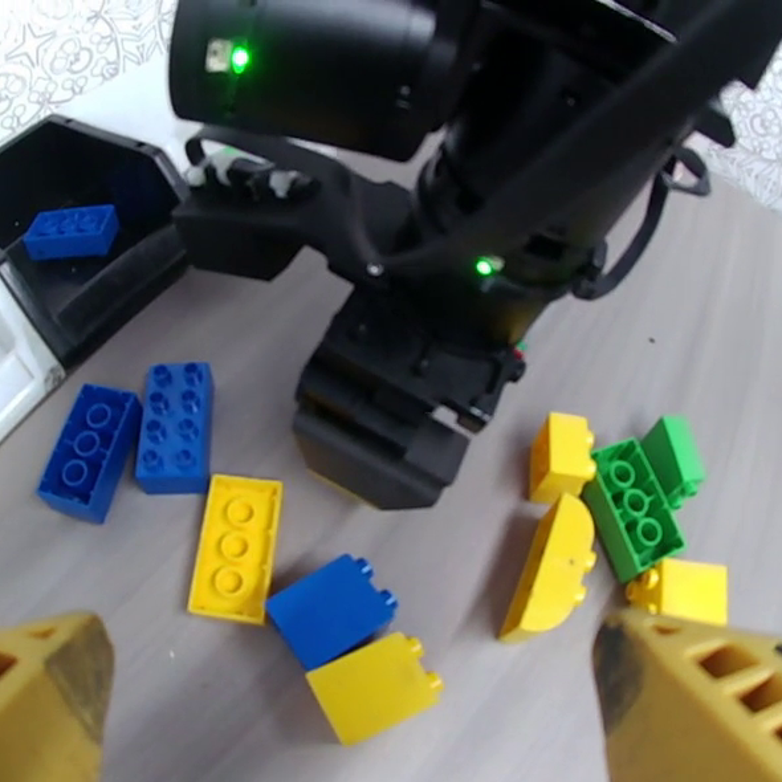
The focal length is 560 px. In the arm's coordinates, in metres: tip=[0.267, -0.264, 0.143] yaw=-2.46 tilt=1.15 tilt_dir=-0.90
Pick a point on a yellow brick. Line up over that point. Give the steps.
Yellow brick: pixel (373, 685)
Where the gripper would land: (338, 706)
Error right in the picture ≈ 0.012 m
Error up in the picture ≈ 0.008 m
Picture right, in the arm's axes = (cos(yaw), sin(yaw)) = (cos(-2.46), sin(-2.46)) = (-0.777, -0.630)
Picture up, in the arm's axes = (-sin(yaw), cos(yaw)) = (0.630, -0.777)
Move = error right × picture right + error up × picture up = 0.012 × (-0.777, -0.630) + 0.008 × (0.630, -0.777) = (-0.004, -0.014) m
Target = tip + move = (0.267, -0.264) + (-0.004, -0.014) = (0.263, -0.278) m
Distance to move = √((-0.004)² + (-0.014)²) = 0.015 m
Lined up already (within 0.02 m)? 0.015 < 0.02, so yes
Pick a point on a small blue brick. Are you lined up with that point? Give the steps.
Small blue brick: pixel (332, 609)
Where the gripper would land: (338, 706)
Error right in the picture ≈ -0.003 m
Error up in the picture ≈ 0.038 m
Picture right, in the arm's axes = (cos(yaw), sin(yaw)) = (cos(-2.46), sin(-2.46)) = (-0.777, -0.630)
Picture up, in the arm's axes = (-sin(yaw), cos(yaw)) = (0.630, -0.777)
Move = error right × picture right + error up × picture up = -0.003 × (-0.777, -0.630) + 0.038 × (0.630, -0.777) = (0.026, -0.028) m
Target = tip + move = (0.267, -0.264) + (0.026, -0.028) = (0.293, -0.292) m
Distance to move = √(0.026² + (-0.028)²) = 0.038 m
Lined up (within 0.02 m)? 0.038 ≥ 0.02, so no
